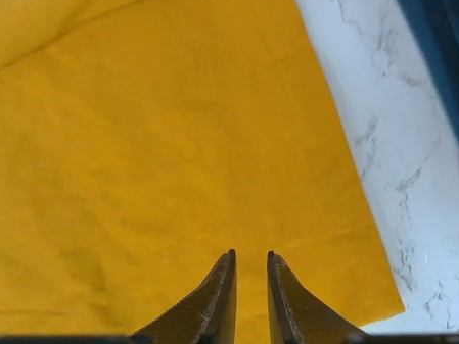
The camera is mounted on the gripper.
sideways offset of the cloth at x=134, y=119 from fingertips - 5.9cm left
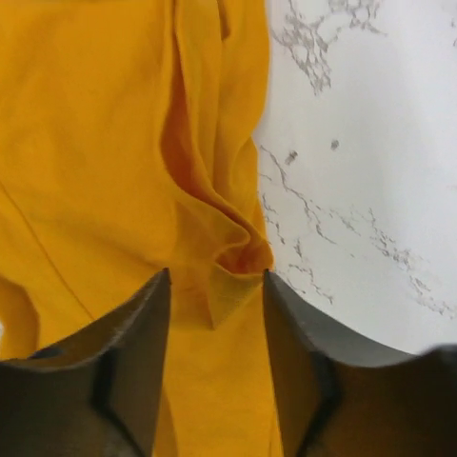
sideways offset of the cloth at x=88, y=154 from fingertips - 7.0cm left
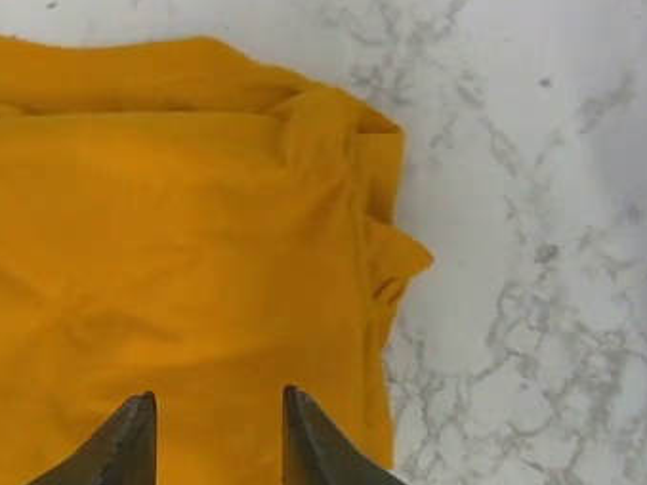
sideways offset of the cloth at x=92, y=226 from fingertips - 4.9cm left
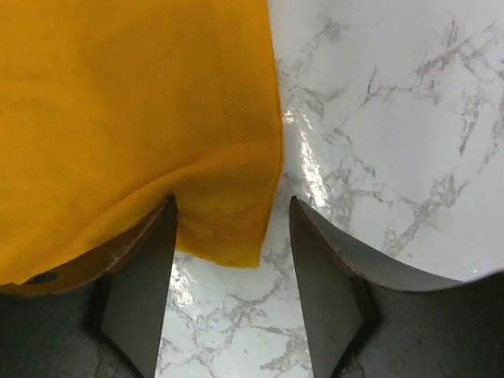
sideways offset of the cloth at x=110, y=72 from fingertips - 4.8cm left
